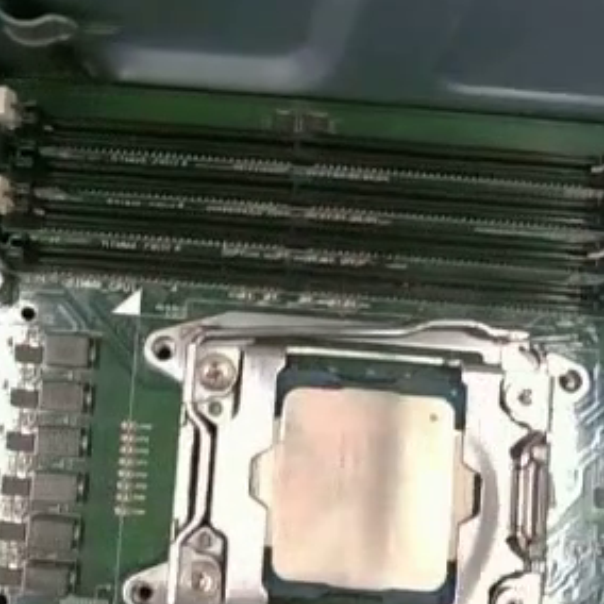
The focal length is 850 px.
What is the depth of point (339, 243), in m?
0.196
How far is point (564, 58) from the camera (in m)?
0.177
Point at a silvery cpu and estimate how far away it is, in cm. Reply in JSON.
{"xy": [364, 479], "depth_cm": 18.5}
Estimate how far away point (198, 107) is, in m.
0.200
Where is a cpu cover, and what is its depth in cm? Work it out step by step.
Pixel: (213, 475)
Endpoints: (176, 478), (550, 503)
Size in the image = √((550 − 176)² + (503 − 478)²) = 375 px
Actual size ≈ 8.3 cm
Distance from the camera = focal length × actual size / size in the image = 850 × 8.3 / 375 = 18.8 cm
